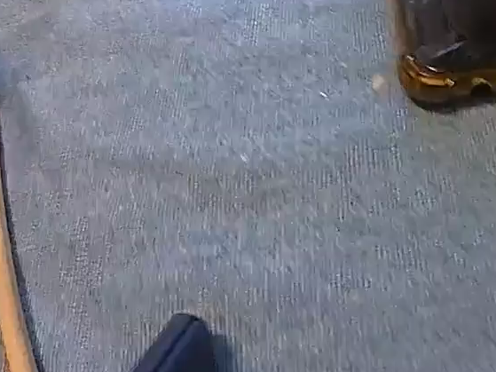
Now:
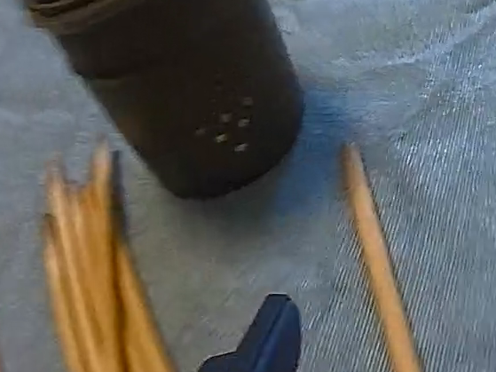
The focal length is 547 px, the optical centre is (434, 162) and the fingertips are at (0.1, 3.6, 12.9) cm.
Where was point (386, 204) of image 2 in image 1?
[9, 139]
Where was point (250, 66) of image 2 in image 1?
out of view
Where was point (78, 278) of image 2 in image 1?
out of view
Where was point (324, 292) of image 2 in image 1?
out of view
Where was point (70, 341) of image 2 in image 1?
out of view
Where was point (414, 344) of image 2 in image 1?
[14, 257]
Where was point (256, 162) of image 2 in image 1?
out of view
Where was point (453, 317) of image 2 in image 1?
[48, 225]
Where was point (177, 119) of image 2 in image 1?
out of view
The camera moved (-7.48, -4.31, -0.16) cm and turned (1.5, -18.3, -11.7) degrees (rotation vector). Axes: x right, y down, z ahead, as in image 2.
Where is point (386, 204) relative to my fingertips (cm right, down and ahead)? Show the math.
Same point in image 1: (9, 139)
Lens distortion: too large to triangulate
Depth ~ 18.9 cm
Right of the camera = (x - centre x) * depth / focal length = (386 - 434) * 18.9 / 547 = -1.7 cm
Down from the camera = (y - centre y) * depth / focal length = (204 - 162) * 18.9 / 547 = 1.5 cm
From the fingertips = (right, down, depth) - fingertips = (-1.7, 1.5, 18.9) - (0.1, 3.6, 12.9) = (-1.8, -2.1, 6.0) cm
If I closed now, would that point be between the fingertips? no
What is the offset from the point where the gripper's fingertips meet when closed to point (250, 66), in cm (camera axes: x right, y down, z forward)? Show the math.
Same point in image 1: out of view, so can't triangulate
Depth ~ 17.3 cm
Right of the camera ~ -6.1 cm
Down from the camera ~ -3.2 cm
From the fingertips = (right, down, depth) - fingertips = (-6.1, -3.2, 17.3) - (0.1, 3.6, 12.9) = (-6.2, -6.8, 4.4) cm
If I closed now, would that point be between the fingertips? no
